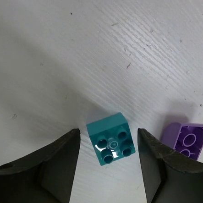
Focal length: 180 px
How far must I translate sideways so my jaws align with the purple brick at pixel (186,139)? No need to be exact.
right: 0.07 m

